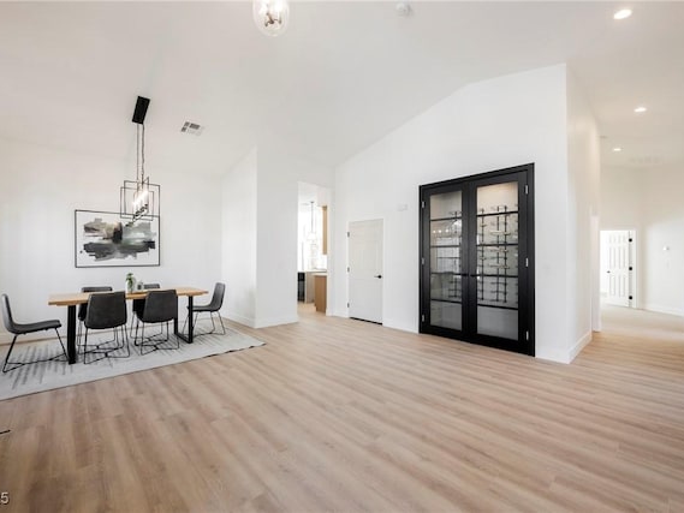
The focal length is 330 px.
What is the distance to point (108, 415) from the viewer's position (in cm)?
268

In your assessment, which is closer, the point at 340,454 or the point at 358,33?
the point at 340,454

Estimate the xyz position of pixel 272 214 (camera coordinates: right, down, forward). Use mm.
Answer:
(-1339, -799, 6177)

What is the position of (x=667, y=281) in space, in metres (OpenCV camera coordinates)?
(7.74, 0.60, 8.23)

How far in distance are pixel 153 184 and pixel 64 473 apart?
546cm

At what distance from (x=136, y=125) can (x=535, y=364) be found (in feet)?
21.5

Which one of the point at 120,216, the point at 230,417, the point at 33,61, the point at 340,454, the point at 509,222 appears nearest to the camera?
the point at 340,454

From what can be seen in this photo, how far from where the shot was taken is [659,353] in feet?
15.6

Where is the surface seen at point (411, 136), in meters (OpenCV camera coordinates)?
(1.23, -2.15, 5.95)

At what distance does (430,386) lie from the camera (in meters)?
3.41

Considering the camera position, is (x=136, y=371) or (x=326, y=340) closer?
(x=136, y=371)

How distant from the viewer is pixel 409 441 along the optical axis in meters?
2.37

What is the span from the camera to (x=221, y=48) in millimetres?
3776

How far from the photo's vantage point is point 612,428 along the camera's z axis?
265cm

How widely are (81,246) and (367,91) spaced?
5407 millimetres

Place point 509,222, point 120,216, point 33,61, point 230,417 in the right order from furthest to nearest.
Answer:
1. point 120,216
2. point 509,222
3. point 33,61
4. point 230,417

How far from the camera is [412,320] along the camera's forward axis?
5.86 meters

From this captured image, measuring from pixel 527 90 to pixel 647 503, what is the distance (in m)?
4.60

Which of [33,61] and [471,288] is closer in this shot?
[33,61]

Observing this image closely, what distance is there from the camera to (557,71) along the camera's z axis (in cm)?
435

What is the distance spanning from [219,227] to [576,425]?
669cm

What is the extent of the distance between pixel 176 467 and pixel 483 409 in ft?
8.05

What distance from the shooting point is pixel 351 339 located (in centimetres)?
530
